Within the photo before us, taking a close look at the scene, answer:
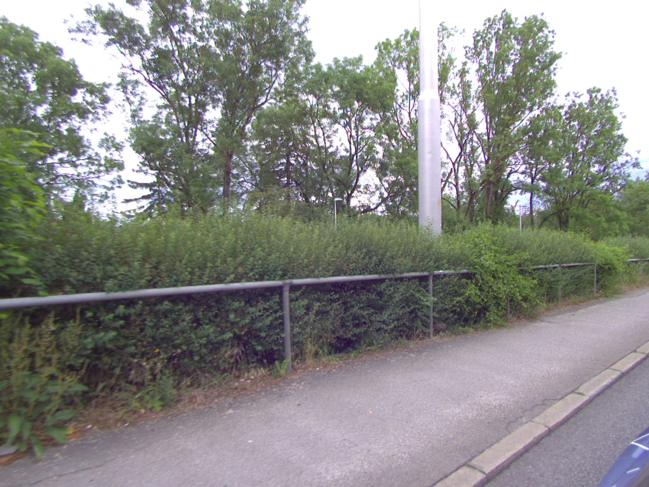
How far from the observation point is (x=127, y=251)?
3598mm

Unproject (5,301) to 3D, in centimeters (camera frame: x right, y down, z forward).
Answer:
(-206, 36, 260)

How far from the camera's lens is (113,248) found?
3291 mm

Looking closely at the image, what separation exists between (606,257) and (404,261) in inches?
304

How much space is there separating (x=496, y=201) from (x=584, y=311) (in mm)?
37066

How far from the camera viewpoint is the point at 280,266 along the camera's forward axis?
413cm

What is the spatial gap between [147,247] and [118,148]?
1308 inches

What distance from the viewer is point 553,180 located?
127 ft

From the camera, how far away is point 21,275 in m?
2.88

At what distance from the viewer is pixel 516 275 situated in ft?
23.9

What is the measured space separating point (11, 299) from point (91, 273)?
0.53m

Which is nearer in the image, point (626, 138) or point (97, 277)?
point (97, 277)

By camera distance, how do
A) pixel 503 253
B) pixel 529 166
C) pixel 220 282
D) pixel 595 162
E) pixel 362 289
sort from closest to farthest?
pixel 220 282
pixel 362 289
pixel 503 253
pixel 529 166
pixel 595 162

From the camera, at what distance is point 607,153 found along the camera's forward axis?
39682 mm

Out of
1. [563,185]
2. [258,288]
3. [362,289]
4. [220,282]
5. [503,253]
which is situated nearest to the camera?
[220,282]

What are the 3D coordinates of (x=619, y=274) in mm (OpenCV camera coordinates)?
(8434, 856, 11899)

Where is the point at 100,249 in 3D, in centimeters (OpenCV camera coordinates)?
(-177, 4, 320)

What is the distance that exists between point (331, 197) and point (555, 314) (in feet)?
74.4

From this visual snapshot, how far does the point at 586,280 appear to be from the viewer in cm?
1033

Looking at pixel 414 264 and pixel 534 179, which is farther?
pixel 534 179

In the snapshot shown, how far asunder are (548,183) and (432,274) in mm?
44261

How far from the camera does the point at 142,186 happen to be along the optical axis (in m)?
51.4

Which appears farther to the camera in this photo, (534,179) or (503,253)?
(534,179)
